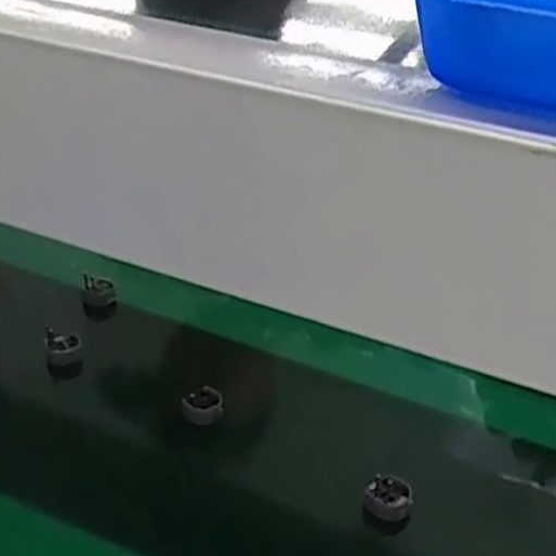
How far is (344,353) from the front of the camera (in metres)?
0.725

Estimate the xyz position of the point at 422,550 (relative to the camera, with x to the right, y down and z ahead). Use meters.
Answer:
(0.160, 0.302, 0.858)

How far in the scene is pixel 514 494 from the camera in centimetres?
81.7

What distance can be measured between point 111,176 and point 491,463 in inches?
20.75

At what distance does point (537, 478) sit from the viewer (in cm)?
67.1

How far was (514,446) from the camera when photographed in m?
0.670

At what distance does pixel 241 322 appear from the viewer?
700mm

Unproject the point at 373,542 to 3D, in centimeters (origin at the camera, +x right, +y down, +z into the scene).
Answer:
(10.8, 29.8, 87.3)

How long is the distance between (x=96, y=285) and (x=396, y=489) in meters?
0.323

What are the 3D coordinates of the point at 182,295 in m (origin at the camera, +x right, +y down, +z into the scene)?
(-0.083, 0.016, 0.678)

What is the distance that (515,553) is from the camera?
833mm

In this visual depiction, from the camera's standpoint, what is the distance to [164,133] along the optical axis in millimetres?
252

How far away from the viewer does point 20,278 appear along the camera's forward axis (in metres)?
0.798

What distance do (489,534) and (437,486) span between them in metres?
0.077

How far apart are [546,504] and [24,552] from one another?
21.77 inches

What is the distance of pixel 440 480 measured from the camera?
2.735ft
